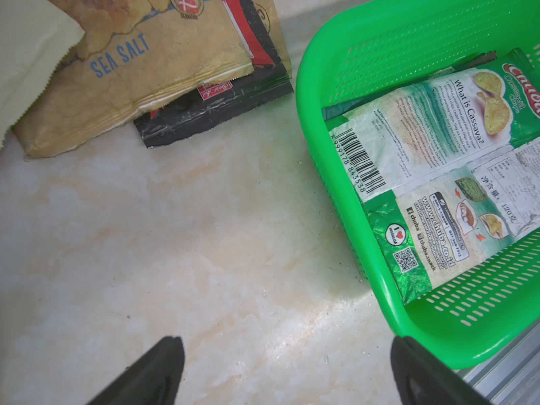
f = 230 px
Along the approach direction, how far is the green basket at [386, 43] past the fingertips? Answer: 0.164 m
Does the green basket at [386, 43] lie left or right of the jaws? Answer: right
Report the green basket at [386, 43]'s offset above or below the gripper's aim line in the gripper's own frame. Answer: up: 0.122 m
